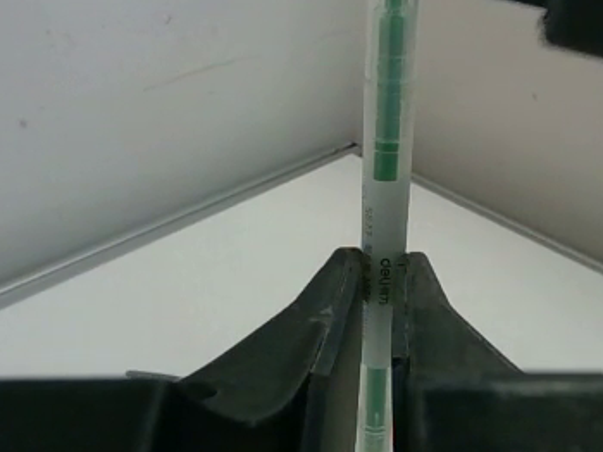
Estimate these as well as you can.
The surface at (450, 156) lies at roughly 37.3 inches from the camera.
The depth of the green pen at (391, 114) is 4.9 inches.
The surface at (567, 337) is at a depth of 25.8 inches.
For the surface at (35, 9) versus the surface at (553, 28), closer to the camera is the surface at (553, 28).
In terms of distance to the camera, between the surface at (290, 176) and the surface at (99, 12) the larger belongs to the surface at (290, 176).
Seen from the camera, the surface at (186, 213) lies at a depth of 33.5 inches.
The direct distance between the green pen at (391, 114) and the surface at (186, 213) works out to 29.2 inches.
